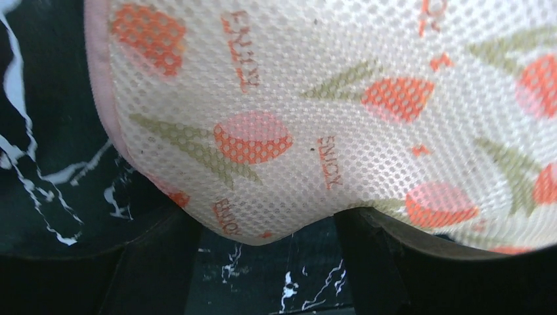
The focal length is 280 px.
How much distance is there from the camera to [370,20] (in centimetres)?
9.4

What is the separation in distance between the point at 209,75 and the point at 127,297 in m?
0.071

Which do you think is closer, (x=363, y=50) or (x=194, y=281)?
(x=363, y=50)

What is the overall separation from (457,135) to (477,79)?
22 millimetres

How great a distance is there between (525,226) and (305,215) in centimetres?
11.6

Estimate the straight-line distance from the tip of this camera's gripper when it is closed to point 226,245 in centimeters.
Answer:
5.1

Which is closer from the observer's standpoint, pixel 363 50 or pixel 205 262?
pixel 363 50

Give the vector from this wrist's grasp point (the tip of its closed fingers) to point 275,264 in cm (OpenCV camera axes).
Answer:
(0.4, 5.3, 4.3)

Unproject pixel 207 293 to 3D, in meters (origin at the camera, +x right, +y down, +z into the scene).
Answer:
(-0.045, 0.091, 0.193)

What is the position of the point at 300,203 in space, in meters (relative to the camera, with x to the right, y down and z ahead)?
(0.011, 0.018, 0.117)

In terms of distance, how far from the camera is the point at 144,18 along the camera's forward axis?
0.090 metres

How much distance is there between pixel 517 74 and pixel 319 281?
0.172 metres

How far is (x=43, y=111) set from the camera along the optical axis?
0.121 m

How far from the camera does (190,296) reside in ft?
0.627

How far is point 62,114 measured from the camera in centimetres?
12.3

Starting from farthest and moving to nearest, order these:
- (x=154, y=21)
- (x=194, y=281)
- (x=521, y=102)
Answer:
(x=194, y=281)
(x=521, y=102)
(x=154, y=21)

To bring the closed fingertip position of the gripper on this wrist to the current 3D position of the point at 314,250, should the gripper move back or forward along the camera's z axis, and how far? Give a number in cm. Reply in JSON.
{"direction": "forward", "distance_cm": 4.5}

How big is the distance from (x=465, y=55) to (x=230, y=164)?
95 mm

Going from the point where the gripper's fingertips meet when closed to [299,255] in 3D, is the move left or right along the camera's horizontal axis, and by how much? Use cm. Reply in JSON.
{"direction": "right", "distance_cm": 2.0}

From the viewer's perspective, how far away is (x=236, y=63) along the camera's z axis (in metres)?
0.097

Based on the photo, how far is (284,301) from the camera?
8.41 inches

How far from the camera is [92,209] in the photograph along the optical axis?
0.483ft

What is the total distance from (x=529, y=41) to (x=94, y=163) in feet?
0.616

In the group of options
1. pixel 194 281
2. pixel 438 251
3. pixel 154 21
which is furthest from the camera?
pixel 194 281

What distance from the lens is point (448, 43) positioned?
0.099m

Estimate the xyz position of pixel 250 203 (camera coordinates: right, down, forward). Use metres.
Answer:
(-0.009, 0.017, 0.115)

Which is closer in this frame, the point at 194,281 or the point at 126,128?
the point at 126,128
